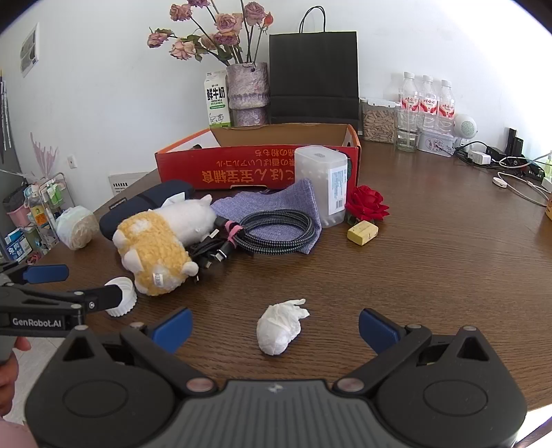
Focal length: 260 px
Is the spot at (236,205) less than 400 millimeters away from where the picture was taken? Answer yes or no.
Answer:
yes
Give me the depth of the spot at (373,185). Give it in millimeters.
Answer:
Around 402 millimeters.
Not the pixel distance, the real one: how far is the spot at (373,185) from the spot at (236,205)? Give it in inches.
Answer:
9.1 inches or so.
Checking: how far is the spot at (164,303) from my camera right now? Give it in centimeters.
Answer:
Close to 22.1 centimeters.
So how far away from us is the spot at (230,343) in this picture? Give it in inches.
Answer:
Its depth is about 7.3 inches.
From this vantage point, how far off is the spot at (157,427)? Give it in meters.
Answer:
Roughly 0.038 meters from the viewpoint.
